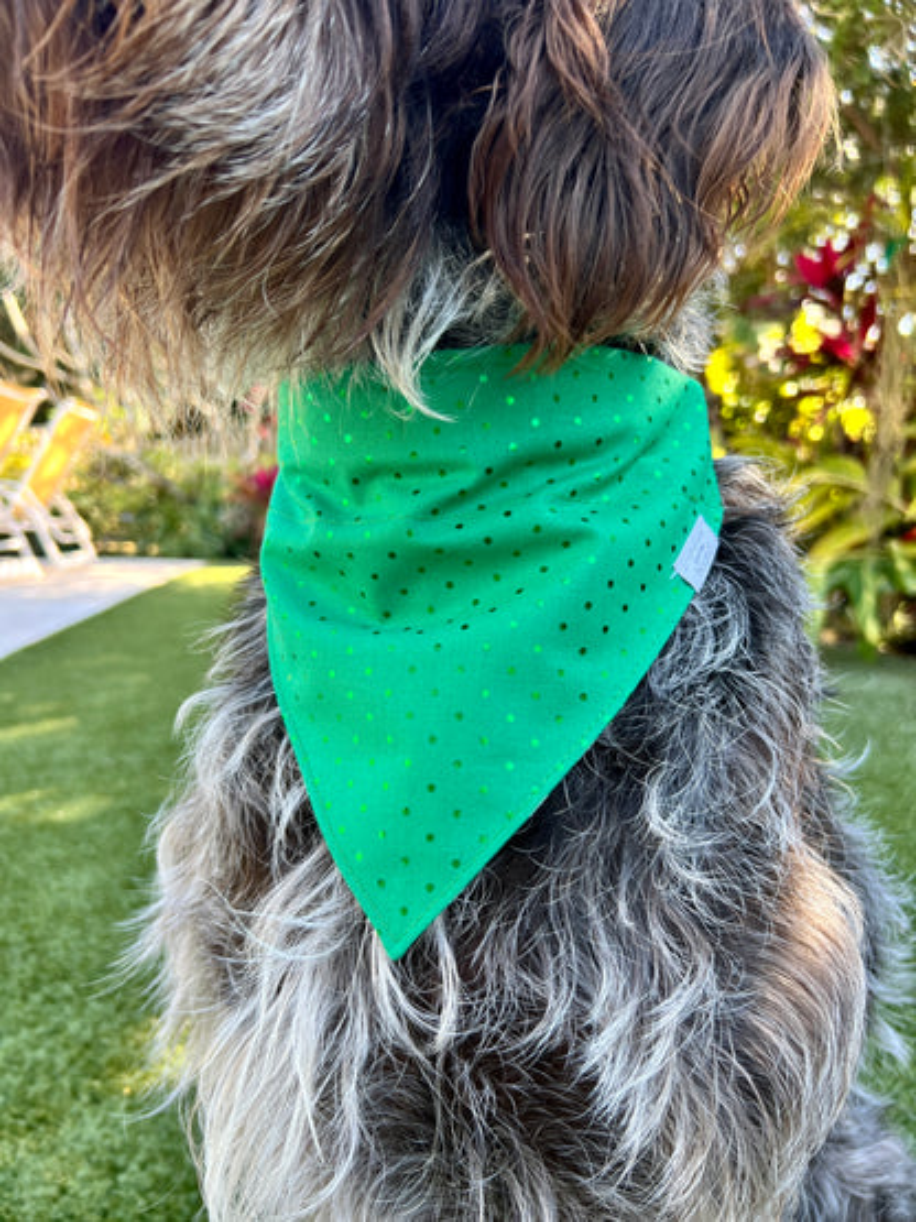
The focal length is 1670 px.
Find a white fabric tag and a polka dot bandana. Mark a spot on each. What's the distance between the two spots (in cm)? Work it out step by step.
White fabric tag: at (696, 555), depth ≈ 55.5 cm
Polka dot bandana: at (474, 597), depth ≈ 55.1 cm
Gap across the image ≈ 7.6 cm
Depth gap = 55.5 − 55.1 = 0.4 cm
Straight-line distance = √(gap across the image² + depth gap²) = √(7.6² + 0.4²) = 7.6 cm
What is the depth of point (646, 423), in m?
0.563
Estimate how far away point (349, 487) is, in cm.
56.4
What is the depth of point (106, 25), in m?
0.464
